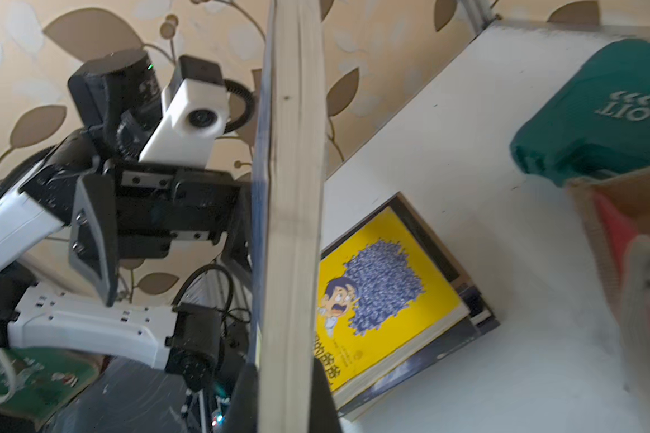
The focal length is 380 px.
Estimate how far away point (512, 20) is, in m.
0.74
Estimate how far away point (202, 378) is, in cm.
50.4
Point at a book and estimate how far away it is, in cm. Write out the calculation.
Position in the image: (402, 303)
Edges: (339, 238), (420, 370)
Span in pixels = sqrt((420 - 339)**2 + (370 - 238)**2) = 155 px
Real span ~ 16.4 cm
Distance from the camera = focal length * real span / span in pixels = 380 * 16.4 / 155 = 40.2 cm
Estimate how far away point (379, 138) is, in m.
0.76
